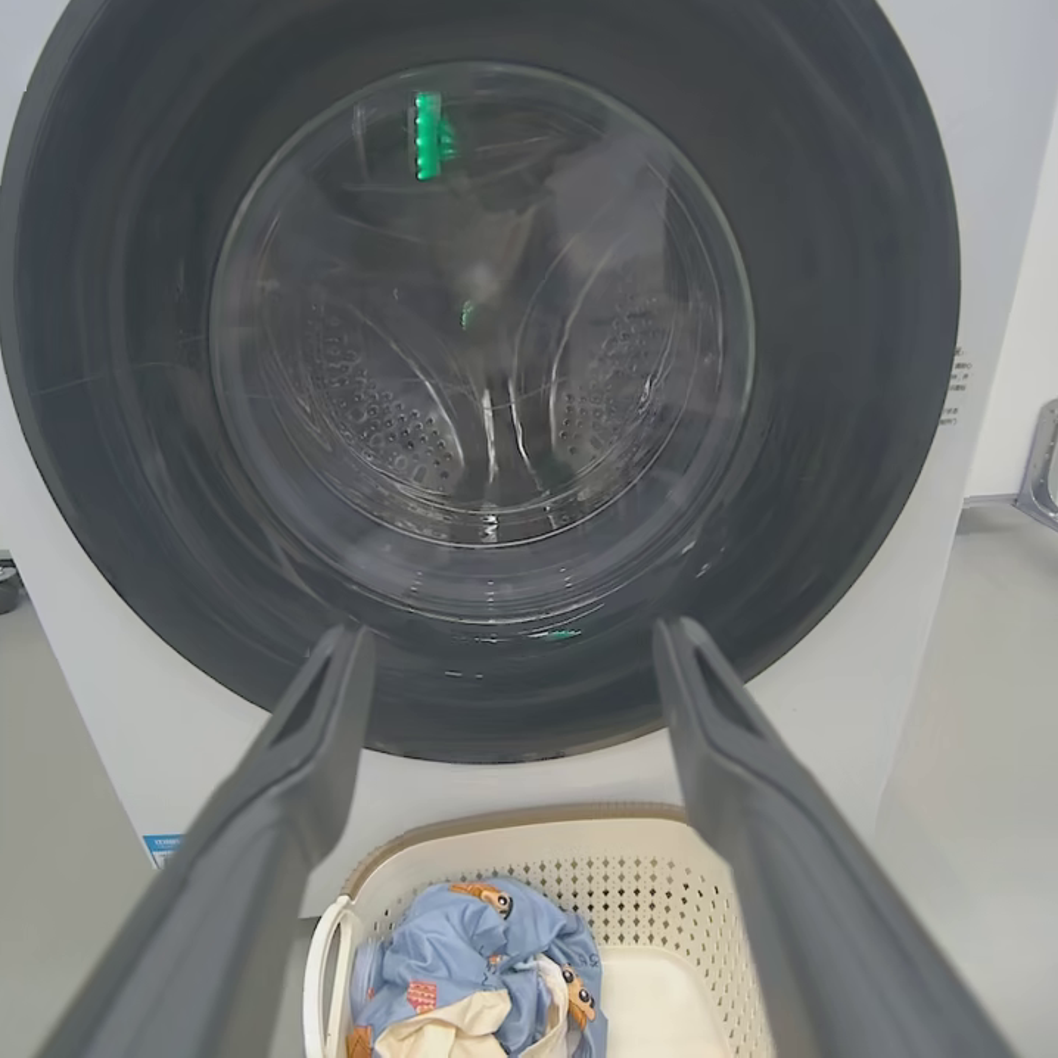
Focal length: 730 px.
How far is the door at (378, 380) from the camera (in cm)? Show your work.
Physical size: about 48.0 cm
Opposite edges: (9, 380), (945, 380)
Size in the image = 945 - 9 = 936 px
Distance from the camera = focal length * physical size / size in the image = 730 * 48.0 / 936 = 37.4 cm
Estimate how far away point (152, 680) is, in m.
0.49
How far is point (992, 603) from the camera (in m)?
1.01
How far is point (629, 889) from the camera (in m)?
0.57
